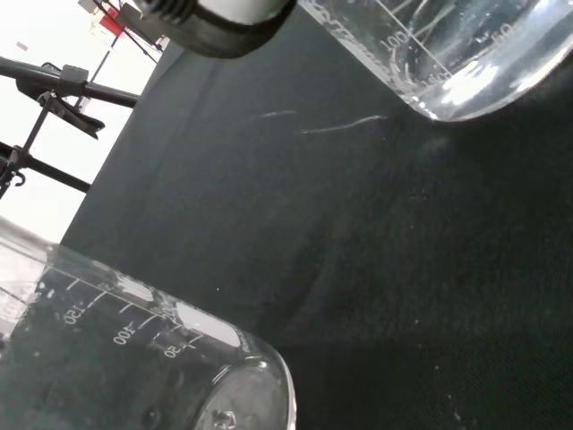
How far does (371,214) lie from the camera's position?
0.182m

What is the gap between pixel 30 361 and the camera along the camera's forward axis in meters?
0.115

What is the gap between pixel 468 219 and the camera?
147 millimetres

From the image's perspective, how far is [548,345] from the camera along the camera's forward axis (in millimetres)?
112

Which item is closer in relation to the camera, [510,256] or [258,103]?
[510,256]

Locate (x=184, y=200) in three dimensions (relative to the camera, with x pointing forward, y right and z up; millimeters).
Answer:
(345, -65, 10)

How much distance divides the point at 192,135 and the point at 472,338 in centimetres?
31.6

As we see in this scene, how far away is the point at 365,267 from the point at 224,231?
11.6 cm

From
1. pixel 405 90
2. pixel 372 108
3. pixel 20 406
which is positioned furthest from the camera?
pixel 372 108

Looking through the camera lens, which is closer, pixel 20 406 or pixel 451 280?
pixel 20 406

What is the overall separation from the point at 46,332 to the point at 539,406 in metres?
0.102

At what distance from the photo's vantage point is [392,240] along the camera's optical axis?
0.546 ft

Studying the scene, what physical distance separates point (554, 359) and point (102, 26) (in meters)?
5.294

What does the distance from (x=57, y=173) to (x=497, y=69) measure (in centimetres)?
97.3

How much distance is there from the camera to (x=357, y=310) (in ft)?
0.533

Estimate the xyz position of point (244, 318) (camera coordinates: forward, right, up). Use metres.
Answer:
(0.212, -0.017, -0.040)

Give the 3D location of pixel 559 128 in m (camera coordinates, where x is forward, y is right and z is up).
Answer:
(0.139, 0.068, 0.022)

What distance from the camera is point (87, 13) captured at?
4.894 meters

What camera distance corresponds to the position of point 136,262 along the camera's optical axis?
0.356 metres

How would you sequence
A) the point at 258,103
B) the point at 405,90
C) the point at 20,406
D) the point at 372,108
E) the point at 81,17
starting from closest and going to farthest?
the point at 20,406 < the point at 405,90 < the point at 372,108 < the point at 258,103 < the point at 81,17

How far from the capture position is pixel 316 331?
17.2 centimetres

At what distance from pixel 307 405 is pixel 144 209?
283mm

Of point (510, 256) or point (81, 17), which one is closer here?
point (510, 256)
